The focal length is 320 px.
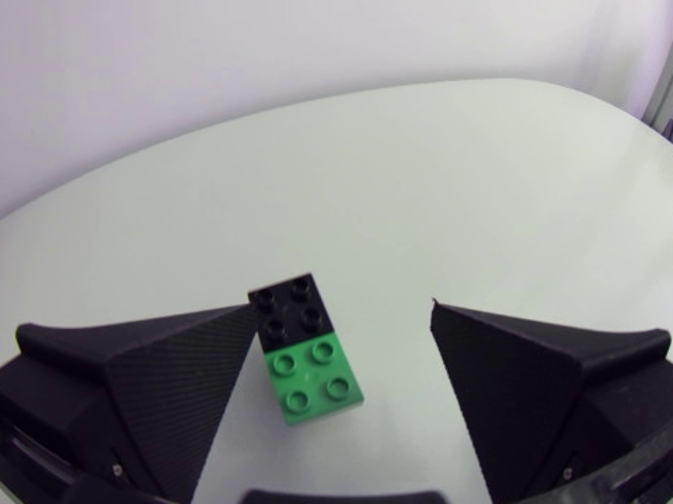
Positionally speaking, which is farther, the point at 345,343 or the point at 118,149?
the point at 118,149

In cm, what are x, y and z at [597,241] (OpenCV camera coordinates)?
(24.7, -0.4, 22.6)

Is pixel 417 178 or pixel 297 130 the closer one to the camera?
pixel 417 178

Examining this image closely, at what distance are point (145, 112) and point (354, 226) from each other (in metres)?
0.28

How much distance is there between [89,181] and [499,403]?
1.340 ft

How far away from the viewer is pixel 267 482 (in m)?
0.14

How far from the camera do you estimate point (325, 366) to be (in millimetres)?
123

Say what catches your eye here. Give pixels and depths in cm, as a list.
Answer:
- black brick (289,308): 13.8 cm
- green brick (316,381): 11.9 cm

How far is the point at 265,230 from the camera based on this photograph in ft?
0.77

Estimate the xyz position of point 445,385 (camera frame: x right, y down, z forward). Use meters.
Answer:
(0.062, 0.079, 0.167)

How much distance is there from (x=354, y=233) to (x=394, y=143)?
0.413ft

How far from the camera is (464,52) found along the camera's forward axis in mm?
397

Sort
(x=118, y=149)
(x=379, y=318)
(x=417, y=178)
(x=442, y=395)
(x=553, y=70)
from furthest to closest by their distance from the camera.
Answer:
(x=553, y=70), (x=118, y=149), (x=417, y=178), (x=379, y=318), (x=442, y=395)

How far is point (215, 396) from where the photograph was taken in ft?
0.28

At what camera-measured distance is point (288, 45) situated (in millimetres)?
305

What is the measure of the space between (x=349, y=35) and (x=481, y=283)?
0.32 metres

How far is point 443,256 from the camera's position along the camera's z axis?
0.725 feet

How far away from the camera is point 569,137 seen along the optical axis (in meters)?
0.33
